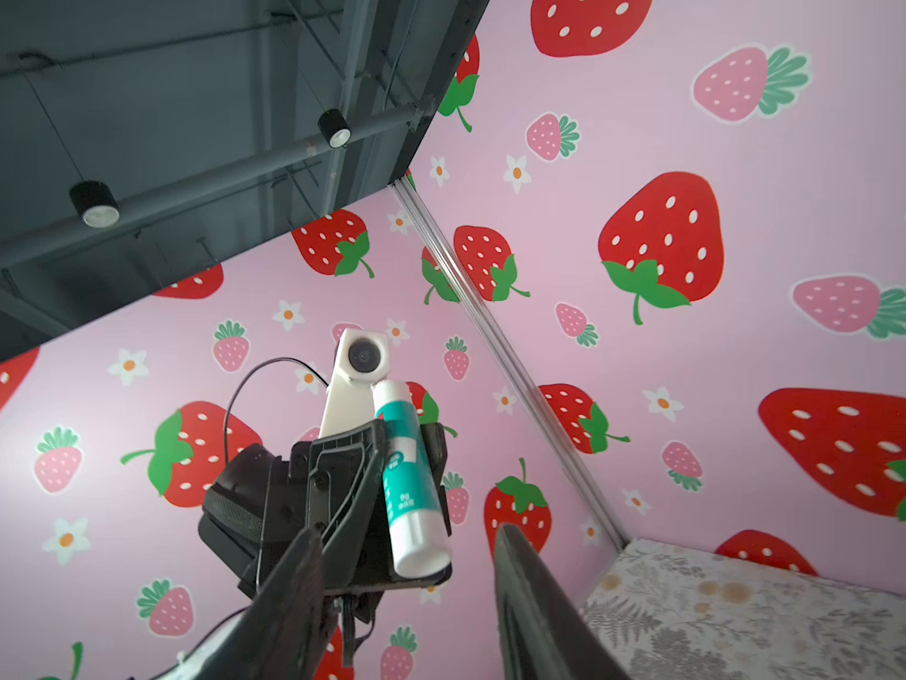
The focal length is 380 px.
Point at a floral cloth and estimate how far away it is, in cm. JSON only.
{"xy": [693, 615], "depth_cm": 62.0}
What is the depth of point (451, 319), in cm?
92.5
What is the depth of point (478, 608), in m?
0.770
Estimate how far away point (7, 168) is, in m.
2.282
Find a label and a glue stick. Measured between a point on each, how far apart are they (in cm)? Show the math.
Label: at (410, 492), depth ≈ 14.7 cm
Glue stick: at (418, 539), depth ≈ 13.3 cm
Gap in the image plane ≈ 1.0 cm
Depth gap = 14.7 − 13.3 = 1.4 cm
Straight-line distance = √(gap in the image plane² + depth gap²) = √(1.0² + 1.4²) = 1.7 cm
